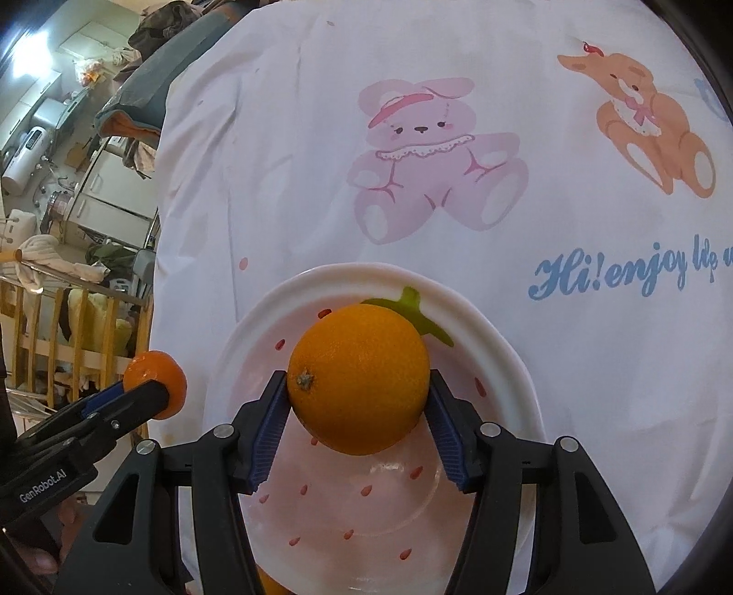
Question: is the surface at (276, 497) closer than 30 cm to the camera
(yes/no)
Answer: yes

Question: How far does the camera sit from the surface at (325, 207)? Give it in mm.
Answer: 175 mm

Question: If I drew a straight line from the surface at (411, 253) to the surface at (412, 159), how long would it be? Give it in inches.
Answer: 2.5 in

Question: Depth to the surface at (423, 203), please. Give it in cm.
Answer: 14.3 cm

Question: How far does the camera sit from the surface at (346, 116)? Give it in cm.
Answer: 18.7 cm

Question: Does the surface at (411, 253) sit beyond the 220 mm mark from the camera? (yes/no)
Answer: no

